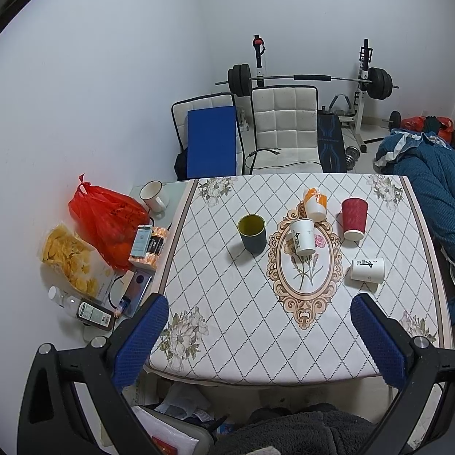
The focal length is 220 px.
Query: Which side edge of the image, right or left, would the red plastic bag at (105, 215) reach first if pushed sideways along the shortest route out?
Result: left
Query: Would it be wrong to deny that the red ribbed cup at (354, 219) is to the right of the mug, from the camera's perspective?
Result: yes
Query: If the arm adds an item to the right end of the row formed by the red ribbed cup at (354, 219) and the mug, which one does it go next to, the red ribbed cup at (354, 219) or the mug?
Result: the red ribbed cup
